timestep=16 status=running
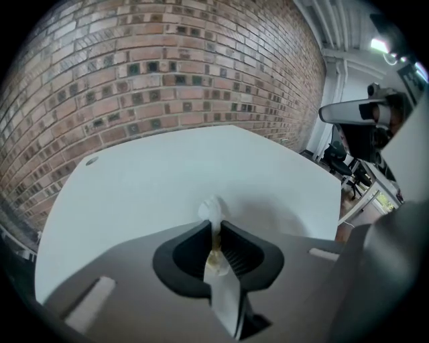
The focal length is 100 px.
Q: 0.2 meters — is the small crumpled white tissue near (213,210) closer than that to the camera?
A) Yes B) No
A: A
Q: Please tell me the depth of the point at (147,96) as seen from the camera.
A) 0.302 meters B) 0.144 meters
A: A
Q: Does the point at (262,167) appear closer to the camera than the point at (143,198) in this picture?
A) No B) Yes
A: A
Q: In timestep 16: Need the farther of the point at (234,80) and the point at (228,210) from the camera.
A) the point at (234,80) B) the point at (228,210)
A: A
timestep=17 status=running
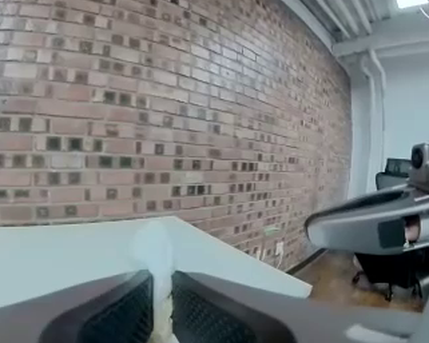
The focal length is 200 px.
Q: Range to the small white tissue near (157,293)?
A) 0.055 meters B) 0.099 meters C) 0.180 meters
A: B
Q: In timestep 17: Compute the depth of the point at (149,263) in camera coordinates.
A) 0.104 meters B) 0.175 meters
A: A
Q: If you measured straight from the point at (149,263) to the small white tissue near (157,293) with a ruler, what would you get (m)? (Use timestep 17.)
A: 0.017 meters
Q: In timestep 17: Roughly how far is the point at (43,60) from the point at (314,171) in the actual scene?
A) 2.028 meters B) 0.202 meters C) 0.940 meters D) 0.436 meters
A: A
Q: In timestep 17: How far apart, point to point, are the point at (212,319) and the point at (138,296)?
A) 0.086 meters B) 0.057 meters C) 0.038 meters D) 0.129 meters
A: C
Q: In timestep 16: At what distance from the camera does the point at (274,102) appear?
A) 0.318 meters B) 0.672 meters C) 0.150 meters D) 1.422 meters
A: B
